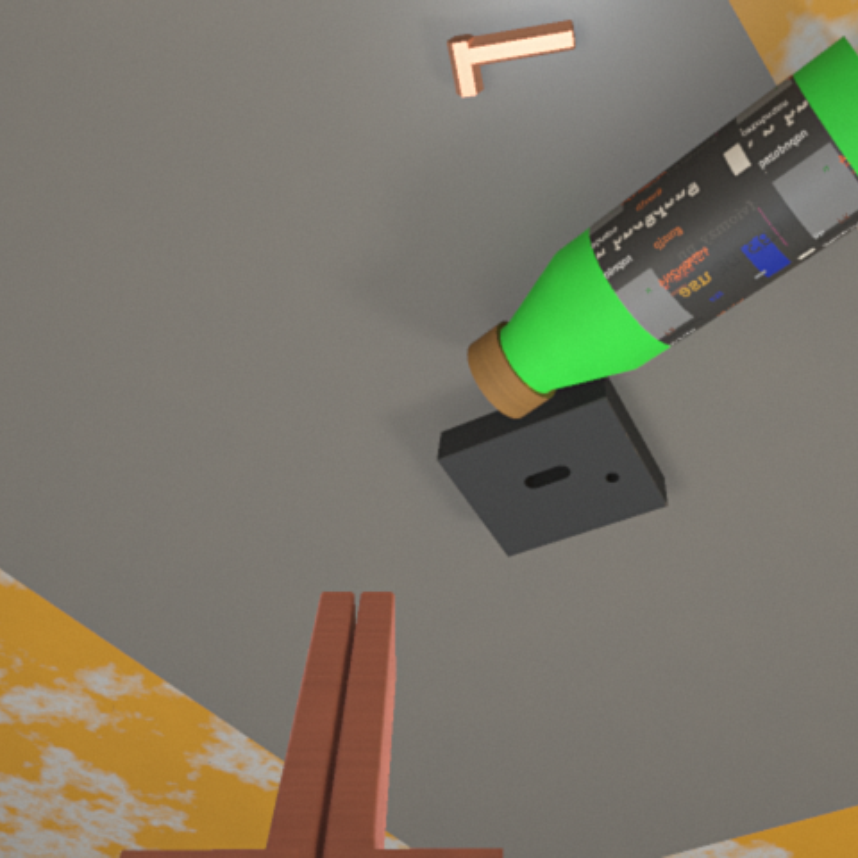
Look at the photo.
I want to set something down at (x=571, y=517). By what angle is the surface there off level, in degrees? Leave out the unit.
0

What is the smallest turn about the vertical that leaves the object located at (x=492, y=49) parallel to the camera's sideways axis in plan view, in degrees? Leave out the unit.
12

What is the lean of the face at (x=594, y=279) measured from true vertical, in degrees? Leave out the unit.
42

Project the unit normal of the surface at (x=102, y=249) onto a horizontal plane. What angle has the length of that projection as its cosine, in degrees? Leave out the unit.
90

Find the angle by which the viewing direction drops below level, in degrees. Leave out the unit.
50

